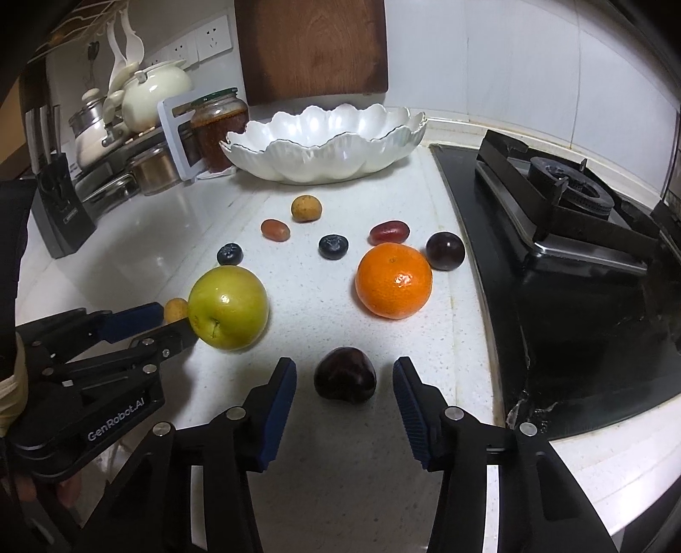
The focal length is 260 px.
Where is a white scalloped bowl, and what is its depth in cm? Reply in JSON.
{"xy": [315, 146], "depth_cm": 22.0}
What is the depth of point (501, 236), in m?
0.197
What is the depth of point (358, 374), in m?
0.112
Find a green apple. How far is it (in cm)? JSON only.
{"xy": [228, 300], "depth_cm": 12.3}
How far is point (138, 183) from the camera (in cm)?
38.3
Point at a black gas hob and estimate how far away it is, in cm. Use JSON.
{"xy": [559, 308], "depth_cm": 14.0}
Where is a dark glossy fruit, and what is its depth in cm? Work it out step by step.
Location: (346, 375)
Opposite edges: (316, 368), (375, 379)
Size in the image = √((375 − 316)² + (379 − 368)²) = 60 px
True size ≈ 2.8 cm
Depth = focal length × true size / size in the image = 260 × 2.8 / 60 = 12.1 cm
